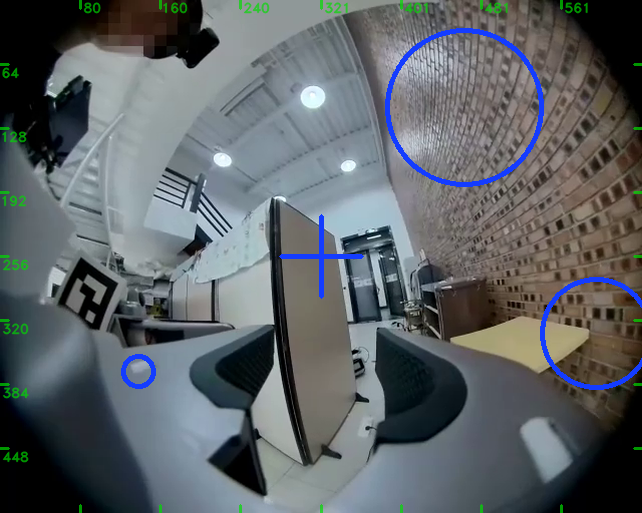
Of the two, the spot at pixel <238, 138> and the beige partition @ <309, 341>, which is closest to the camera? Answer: beige partition @ <309, 341>
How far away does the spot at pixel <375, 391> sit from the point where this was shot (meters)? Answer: 1.411
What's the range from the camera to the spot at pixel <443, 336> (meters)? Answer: 1.133
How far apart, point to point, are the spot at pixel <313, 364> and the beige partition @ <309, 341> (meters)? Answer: 0.169
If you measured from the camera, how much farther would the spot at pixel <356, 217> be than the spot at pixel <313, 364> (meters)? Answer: 4.931
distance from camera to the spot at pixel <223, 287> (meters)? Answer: 1.204
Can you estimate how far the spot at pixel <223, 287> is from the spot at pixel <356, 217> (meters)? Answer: 5.386
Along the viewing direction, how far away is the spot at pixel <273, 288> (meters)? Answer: 0.808
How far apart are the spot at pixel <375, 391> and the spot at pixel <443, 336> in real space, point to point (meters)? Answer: 1.056
